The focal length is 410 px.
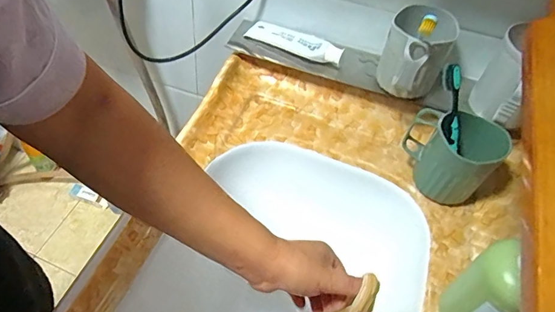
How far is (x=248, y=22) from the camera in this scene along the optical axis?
715 mm

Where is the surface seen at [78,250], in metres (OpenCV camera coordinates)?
(-0.677, 0.320, 1.332)

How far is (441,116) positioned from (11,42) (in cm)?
49.9

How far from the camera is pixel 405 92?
24.24 inches

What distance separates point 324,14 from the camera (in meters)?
0.694

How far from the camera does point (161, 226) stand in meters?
0.385

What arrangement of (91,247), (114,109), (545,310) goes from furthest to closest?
(91,247) → (114,109) → (545,310)

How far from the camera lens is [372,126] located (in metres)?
0.685

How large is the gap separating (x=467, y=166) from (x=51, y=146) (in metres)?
0.471

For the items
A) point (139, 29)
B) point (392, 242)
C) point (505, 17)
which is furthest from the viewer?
point (139, 29)

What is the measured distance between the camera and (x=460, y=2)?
1.894 feet

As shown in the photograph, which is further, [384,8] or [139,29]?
[139,29]

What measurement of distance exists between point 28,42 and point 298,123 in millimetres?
459

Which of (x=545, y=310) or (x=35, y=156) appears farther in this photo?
(x=35, y=156)

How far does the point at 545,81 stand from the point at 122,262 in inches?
17.83

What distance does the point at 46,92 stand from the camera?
0.279m

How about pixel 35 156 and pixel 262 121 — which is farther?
pixel 35 156

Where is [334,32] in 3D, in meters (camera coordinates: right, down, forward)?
(0.094, -0.211, 0.708)

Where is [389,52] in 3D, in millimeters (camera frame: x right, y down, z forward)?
(158, -149, 610)

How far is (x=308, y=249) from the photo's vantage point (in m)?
0.418

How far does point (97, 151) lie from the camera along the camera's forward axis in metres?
0.351

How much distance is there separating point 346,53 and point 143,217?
0.463 metres

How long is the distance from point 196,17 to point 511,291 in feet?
2.136
